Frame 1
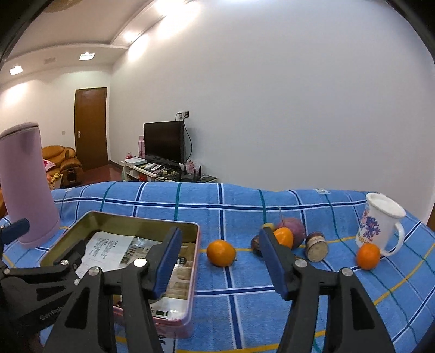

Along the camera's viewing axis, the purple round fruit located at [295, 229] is 228 millimetres out.
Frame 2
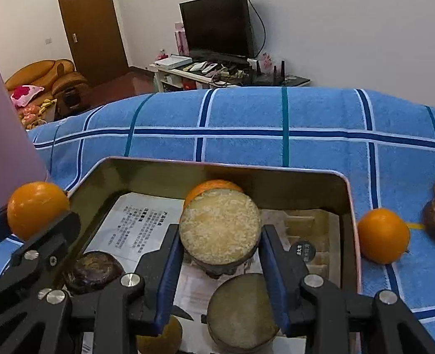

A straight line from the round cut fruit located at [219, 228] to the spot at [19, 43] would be 4406 millimetres long.
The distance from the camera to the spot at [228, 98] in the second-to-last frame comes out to 1334 millimetres.
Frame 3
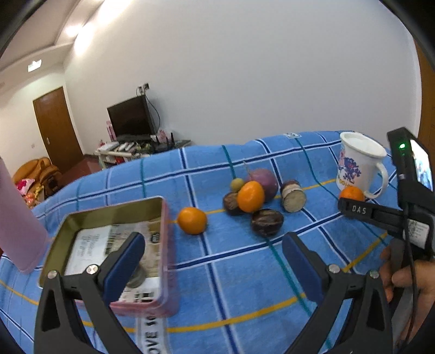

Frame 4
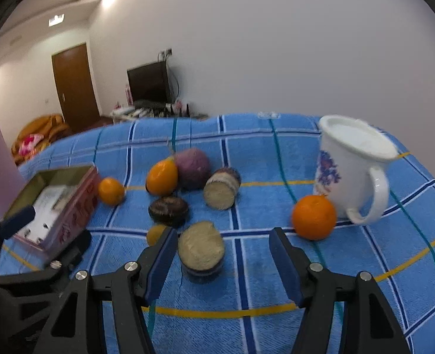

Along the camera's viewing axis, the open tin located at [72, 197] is 170 millimetres out.
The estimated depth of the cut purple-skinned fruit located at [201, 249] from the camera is 125 millimetres.
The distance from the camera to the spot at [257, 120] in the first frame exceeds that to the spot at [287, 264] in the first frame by 1169 millimetres.
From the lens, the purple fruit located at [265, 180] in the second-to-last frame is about 230 millimetres away.
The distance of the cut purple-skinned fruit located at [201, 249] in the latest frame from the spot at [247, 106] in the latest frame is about 1284 millimetres.
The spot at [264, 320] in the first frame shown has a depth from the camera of 130 millimetres.
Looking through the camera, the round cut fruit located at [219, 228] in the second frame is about 108 millimetres away.
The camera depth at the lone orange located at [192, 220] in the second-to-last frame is 208 millimetres.
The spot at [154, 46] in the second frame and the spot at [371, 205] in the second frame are 3297 millimetres apart.
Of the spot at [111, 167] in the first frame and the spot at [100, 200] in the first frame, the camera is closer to the spot at [100, 200] in the first frame.
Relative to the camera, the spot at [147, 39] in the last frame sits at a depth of 1486 millimetres.
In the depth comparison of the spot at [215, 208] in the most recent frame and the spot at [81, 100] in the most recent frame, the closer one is the spot at [215, 208] in the most recent frame.
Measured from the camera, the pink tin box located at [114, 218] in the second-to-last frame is 233 millimetres away.
